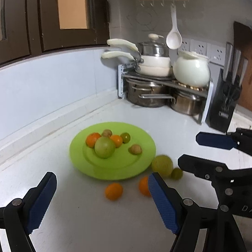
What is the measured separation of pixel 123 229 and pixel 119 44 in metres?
0.564

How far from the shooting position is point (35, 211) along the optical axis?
57mm

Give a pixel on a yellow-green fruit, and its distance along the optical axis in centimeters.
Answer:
[162,162], 27.5 centimeters

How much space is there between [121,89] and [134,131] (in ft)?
0.964

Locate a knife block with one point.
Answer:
(222,100)

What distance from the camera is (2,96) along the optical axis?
0.253m

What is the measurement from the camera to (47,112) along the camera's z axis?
0.396 meters

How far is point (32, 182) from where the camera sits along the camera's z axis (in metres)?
0.248

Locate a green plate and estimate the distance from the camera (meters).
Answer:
[140,164], 0.308 meters

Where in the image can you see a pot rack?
(149, 78)

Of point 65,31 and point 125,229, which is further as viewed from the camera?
point 65,31

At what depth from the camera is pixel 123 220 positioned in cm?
20.6

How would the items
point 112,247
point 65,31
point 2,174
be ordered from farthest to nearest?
point 65,31, point 2,174, point 112,247

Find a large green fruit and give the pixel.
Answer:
(104, 147)

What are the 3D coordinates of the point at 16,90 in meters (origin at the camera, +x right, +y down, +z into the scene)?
(-0.288, -0.104, 0.282)

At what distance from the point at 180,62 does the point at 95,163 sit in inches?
17.50

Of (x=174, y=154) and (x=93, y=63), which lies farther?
(x=93, y=63)

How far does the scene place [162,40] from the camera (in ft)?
1.712

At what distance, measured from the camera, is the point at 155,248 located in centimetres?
16.0

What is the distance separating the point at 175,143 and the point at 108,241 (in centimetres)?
32.1

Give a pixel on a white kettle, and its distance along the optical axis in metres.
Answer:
(191, 69), 0.430 metres

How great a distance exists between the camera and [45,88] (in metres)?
0.362

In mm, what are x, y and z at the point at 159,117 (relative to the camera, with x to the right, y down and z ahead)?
(130, -34, 534)
